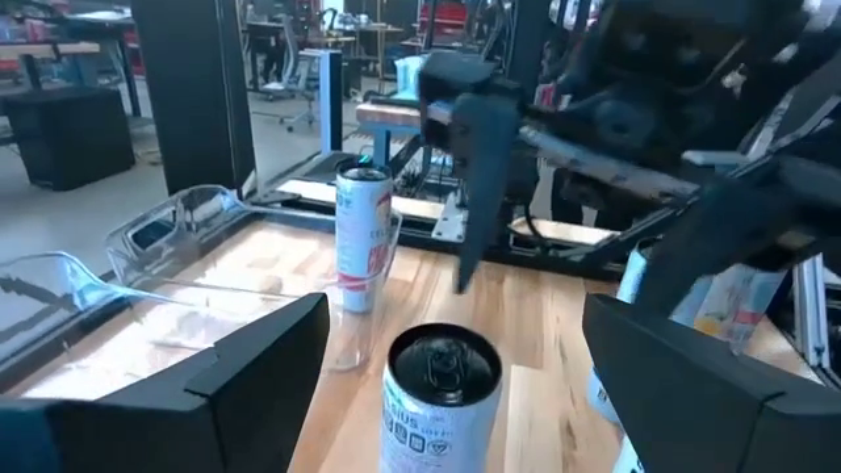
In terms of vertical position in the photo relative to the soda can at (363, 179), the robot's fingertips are further down.
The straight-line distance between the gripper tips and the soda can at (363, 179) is 30 centimetres.
